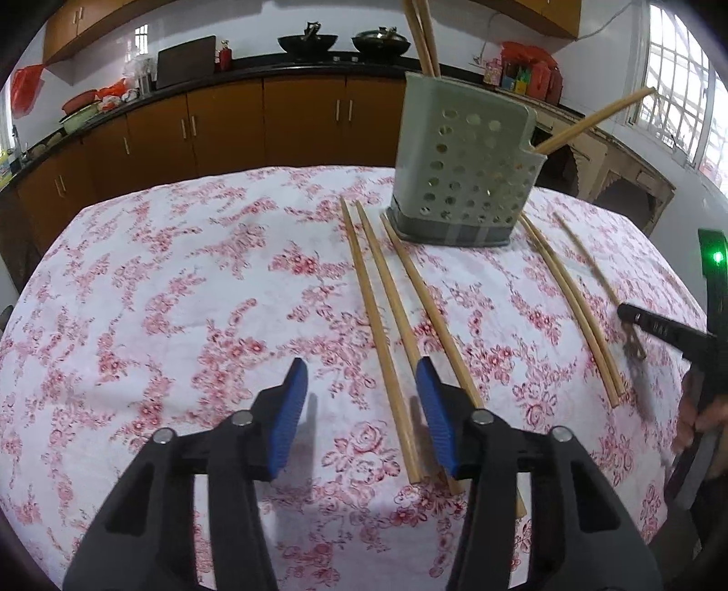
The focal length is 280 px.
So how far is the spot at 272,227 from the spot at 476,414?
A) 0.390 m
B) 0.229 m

B

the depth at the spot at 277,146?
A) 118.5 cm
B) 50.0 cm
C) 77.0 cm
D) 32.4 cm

A

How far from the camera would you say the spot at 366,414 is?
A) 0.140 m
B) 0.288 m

A

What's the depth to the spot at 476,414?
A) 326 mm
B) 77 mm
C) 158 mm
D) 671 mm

B

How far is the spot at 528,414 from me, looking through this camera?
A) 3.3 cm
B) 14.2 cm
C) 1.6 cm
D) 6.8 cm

B

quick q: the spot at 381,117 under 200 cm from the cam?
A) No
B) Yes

B

